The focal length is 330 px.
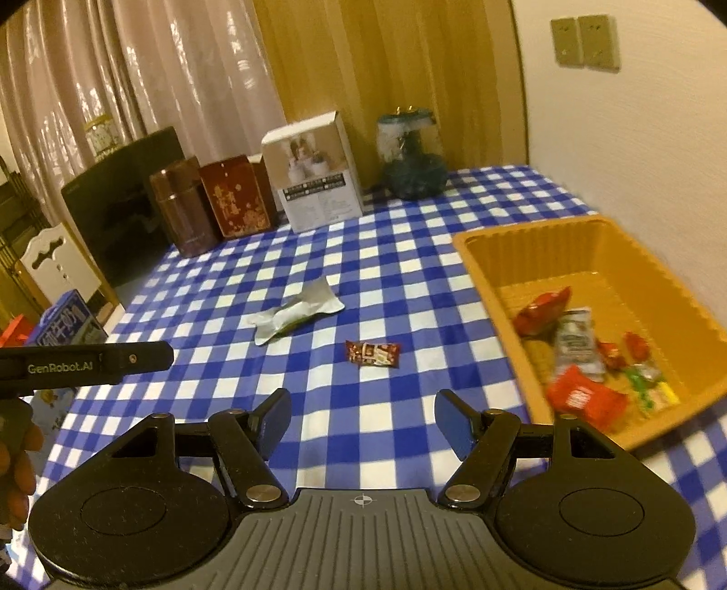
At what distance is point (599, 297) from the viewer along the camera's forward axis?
1.042 ft

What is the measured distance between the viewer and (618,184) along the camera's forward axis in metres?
0.379

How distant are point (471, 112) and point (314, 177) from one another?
1.196 feet

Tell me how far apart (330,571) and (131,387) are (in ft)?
1.473

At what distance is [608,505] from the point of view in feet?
0.146

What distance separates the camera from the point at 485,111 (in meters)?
0.587

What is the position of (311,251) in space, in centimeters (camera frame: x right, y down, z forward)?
(-8.0, -10.0, 53.4)

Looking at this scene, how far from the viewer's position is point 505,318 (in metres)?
0.243

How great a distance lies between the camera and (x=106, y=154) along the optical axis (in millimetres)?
692

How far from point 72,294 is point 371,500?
1057mm

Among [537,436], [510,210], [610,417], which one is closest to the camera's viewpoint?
[537,436]

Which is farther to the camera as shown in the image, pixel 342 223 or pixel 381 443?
pixel 342 223

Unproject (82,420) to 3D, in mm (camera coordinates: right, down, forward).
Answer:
(-383, 146, 329)

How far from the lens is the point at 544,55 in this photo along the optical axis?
0.421 meters

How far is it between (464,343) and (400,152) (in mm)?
375

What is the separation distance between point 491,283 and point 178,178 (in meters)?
0.577

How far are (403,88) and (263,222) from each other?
38.7cm

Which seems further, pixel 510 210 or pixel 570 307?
pixel 510 210

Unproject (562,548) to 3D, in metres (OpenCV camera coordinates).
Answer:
(0.033, 0.038, 0.038)

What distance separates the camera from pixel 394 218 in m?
0.560

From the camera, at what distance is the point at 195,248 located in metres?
0.622

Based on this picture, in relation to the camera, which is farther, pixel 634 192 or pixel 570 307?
pixel 634 192

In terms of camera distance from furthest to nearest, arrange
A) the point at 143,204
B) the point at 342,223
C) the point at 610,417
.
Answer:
the point at 143,204, the point at 342,223, the point at 610,417
